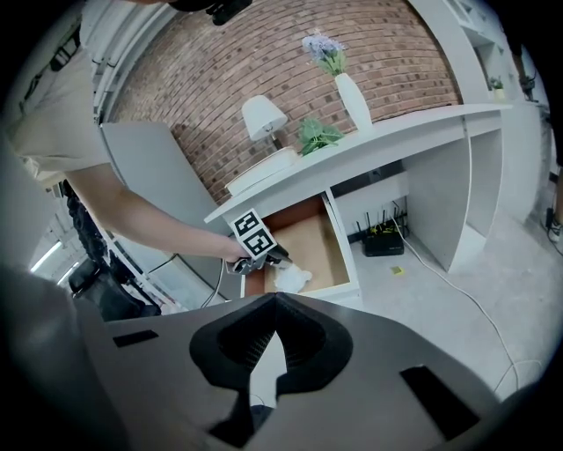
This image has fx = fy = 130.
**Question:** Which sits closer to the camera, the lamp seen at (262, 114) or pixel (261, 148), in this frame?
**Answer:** The lamp seen at (262, 114) is in front.

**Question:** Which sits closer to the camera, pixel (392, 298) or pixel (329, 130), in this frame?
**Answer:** Pixel (329, 130) is in front.

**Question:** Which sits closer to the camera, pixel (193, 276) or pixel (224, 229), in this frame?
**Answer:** Pixel (193, 276) is in front.

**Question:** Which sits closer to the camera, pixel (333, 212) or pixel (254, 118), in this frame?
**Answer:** Pixel (333, 212) is in front.

